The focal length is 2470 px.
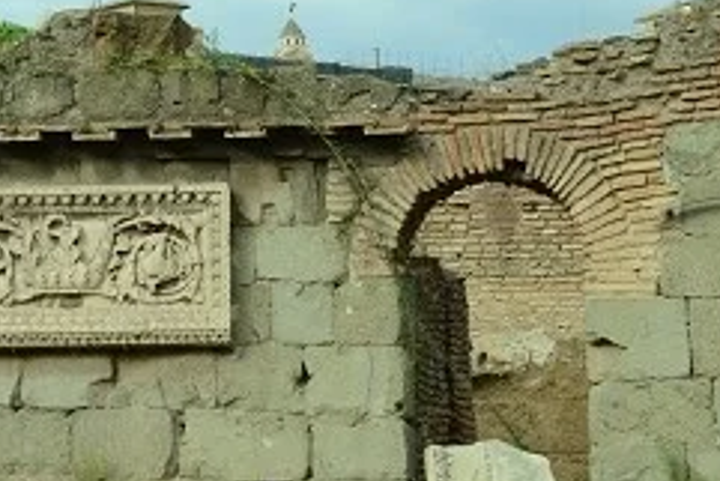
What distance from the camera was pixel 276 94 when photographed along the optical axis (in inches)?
566

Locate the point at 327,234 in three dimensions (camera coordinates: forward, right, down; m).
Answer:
(14.32, -0.19, -0.03)

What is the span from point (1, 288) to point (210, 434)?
1517mm

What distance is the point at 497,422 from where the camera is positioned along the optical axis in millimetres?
19787

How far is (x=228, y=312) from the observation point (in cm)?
1424

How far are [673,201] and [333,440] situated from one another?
2.36m

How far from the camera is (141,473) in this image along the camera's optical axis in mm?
14313

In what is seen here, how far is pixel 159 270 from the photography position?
1439 cm

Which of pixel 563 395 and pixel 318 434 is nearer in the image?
pixel 318 434

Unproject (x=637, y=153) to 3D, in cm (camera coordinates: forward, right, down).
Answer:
(1405, 158, -49)

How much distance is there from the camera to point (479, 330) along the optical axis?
22.5 meters

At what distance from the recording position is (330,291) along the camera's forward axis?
14.3m

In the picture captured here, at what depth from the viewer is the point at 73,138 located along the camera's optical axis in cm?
1443

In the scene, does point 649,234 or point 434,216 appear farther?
point 434,216

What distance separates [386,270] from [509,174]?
3.05 feet

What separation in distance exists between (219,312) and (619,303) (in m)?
2.30

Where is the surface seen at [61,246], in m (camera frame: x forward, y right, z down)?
(14.51, -1.75, 0.03)

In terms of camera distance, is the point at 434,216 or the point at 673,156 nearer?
the point at 673,156

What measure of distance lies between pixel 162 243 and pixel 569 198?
237 cm

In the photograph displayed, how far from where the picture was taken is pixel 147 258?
14415 millimetres

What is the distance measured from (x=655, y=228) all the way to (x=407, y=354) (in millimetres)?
1589
